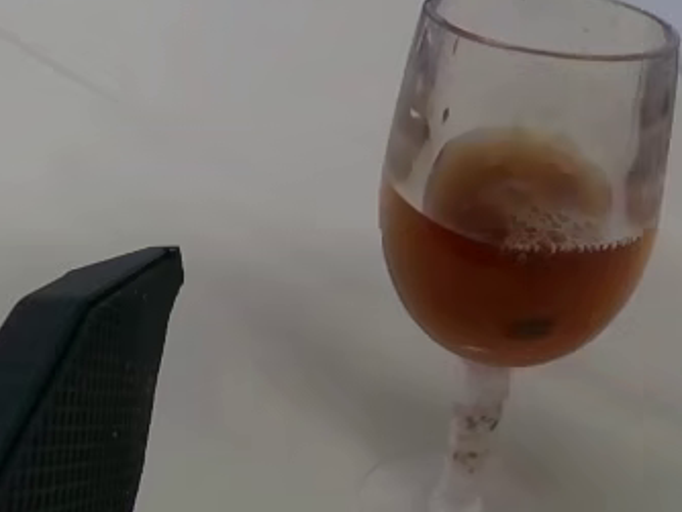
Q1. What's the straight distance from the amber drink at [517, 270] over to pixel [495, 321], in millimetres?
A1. 15 mm

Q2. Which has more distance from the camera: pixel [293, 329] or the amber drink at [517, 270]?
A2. pixel [293, 329]

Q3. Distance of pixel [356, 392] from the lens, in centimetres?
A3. 30.7 cm

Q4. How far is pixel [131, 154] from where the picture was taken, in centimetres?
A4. 45.7 cm

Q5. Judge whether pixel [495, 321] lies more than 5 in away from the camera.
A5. yes

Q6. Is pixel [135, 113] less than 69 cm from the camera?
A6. yes

